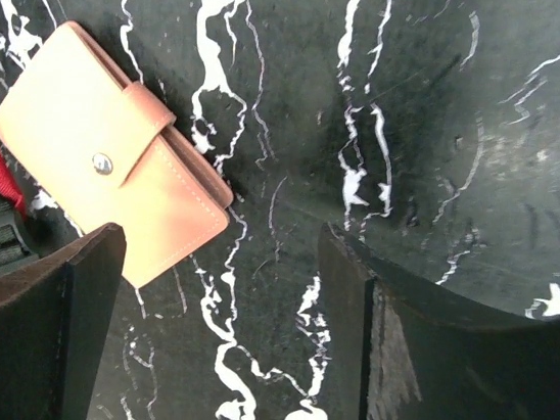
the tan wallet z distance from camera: 182 millimetres
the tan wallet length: 104 millimetres
